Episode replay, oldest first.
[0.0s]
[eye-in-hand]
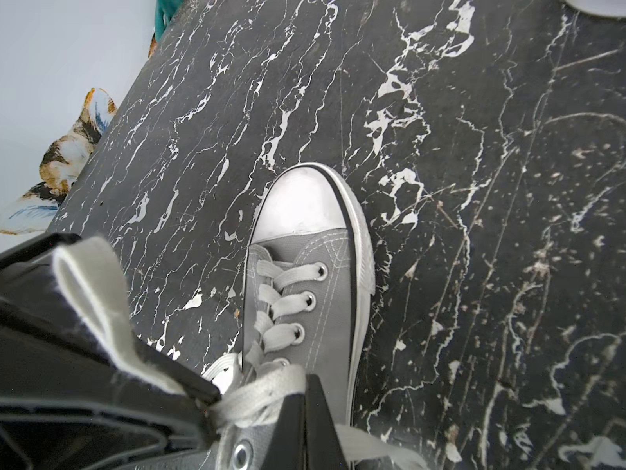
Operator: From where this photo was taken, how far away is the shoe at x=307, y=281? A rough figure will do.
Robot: About 17 centimeters.
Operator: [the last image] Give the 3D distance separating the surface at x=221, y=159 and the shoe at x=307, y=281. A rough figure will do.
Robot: 18 centimeters
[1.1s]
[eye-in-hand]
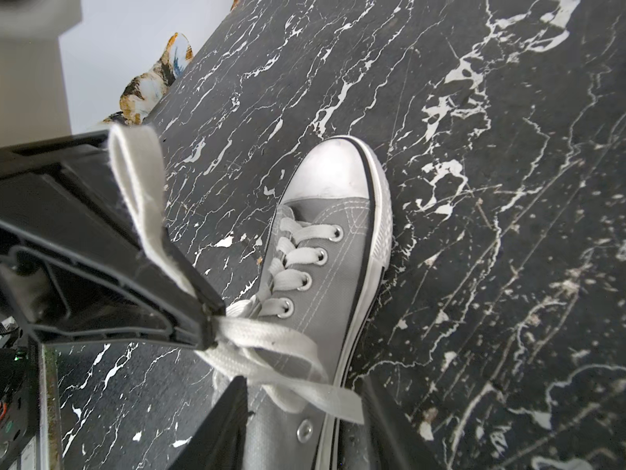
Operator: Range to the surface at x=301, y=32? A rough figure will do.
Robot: I'd estimate 35 centimeters.
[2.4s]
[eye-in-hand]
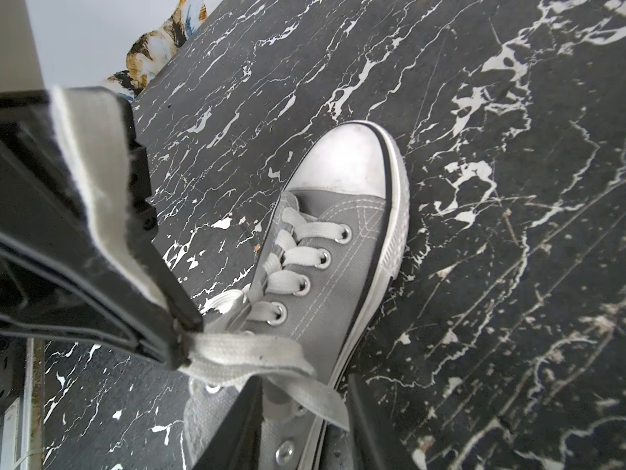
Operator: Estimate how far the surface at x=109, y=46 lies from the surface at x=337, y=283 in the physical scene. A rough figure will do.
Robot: They're about 61 centimeters apart.
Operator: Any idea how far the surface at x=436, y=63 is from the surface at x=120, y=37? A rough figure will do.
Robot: I'd say 56 centimeters.
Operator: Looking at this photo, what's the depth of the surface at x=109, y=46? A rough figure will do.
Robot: The surface at x=109, y=46 sits about 47 centimeters away.
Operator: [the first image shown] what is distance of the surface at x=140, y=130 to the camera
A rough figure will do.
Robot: It's about 39 centimeters away.
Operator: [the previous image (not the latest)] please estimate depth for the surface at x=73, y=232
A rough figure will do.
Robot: 8 centimeters.
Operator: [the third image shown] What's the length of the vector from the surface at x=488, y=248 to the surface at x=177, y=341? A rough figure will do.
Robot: I get 15 centimeters.
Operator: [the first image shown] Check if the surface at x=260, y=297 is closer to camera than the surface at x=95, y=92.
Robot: yes
